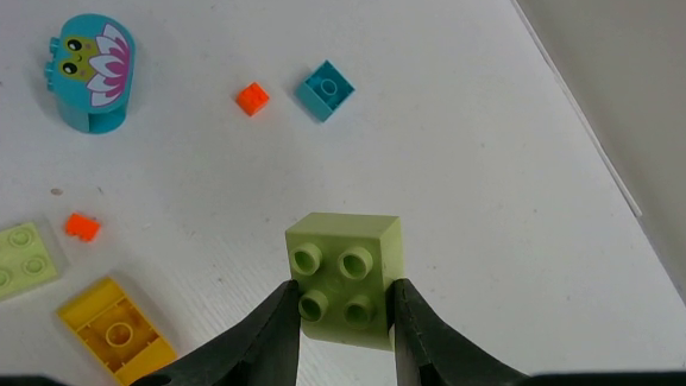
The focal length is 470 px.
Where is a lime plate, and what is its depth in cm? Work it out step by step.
Pixel: (17, 260)
Opposite edges: (1, 231), (24, 291)
Apparent size = sqrt((24 - 1)^2 + (291 - 231)^2) = 64 px
Real size ≈ 3.3 cm
Depth = focal length * real size / apparent size = 470 * 3.3 / 64 = 24.2 cm
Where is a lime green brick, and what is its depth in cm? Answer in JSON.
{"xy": [344, 274], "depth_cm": 13.7}
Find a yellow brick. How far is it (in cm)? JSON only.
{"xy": [115, 331], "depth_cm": 25.6}
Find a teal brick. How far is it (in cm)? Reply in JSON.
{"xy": [327, 89], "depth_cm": 36.2}
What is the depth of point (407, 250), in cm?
38.2
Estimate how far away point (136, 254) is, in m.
0.284
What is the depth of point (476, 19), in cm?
48.7
